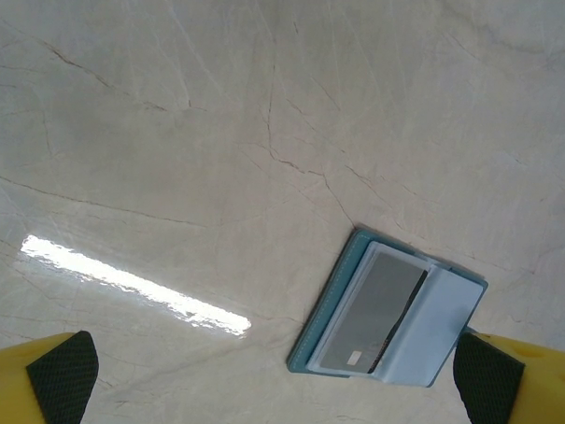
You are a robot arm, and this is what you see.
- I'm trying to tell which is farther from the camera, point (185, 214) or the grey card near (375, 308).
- The grey card near (375, 308) sits farther back.
